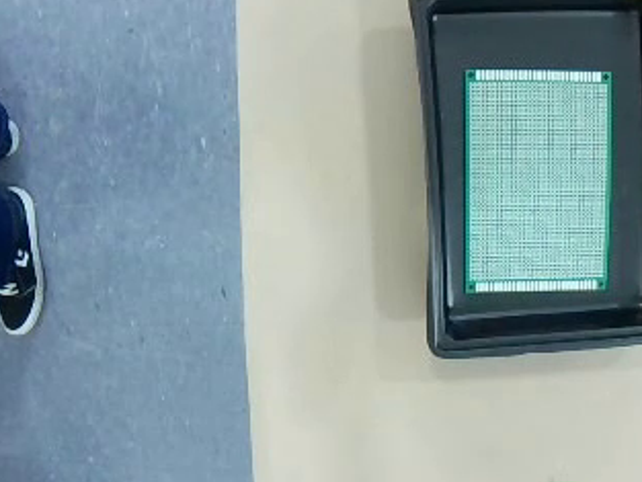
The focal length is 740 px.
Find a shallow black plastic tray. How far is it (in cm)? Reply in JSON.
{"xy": [528, 23], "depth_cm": 36.5}
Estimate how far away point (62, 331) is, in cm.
135.8
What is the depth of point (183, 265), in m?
1.315
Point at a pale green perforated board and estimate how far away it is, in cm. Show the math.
Location: (536, 124)
Edges: (539, 70), (539, 290)
Apparent span = 290 - 70 = 220 px
True span ≈ 11.9 cm
Depth = focal length × true span / apparent span = 740 × 11.9 / 220 = 40.0 cm
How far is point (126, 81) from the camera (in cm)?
124.6
